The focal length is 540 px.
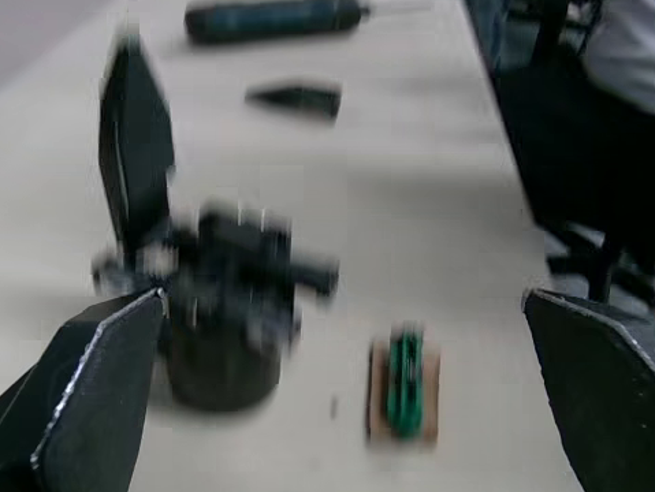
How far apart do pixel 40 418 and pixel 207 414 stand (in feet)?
0.518

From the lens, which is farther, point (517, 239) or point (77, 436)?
point (517, 239)

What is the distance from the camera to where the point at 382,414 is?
215 millimetres

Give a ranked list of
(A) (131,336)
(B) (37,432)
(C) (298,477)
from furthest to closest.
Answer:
(C) (298,477), (A) (131,336), (B) (37,432)

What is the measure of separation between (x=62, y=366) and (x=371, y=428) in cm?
16.4

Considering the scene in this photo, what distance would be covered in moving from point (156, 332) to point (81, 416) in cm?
3.3

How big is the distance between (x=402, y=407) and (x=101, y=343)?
0.159m

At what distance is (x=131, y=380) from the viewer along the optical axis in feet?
0.264

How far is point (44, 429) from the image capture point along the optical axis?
58mm

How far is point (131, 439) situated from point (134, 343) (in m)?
0.015

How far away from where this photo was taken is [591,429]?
81 mm

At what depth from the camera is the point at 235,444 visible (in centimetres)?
20.1

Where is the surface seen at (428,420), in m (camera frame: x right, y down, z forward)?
(0.041, 0.070, 0.216)

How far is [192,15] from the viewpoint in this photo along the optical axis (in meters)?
0.481

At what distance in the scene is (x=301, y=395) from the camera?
0.728 ft

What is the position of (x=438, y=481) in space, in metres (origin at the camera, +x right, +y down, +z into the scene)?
(0.041, 0.087, 0.198)

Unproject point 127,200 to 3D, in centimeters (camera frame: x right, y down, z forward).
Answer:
(-6.0, -1.4, 16.0)

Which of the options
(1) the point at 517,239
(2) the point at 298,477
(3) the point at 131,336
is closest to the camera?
(3) the point at 131,336

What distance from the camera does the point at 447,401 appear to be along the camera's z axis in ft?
0.742

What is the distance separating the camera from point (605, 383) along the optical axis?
0.256 ft

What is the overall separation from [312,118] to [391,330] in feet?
0.695

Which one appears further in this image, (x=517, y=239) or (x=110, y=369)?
(x=517, y=239)

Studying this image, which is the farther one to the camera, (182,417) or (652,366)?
(182,417)
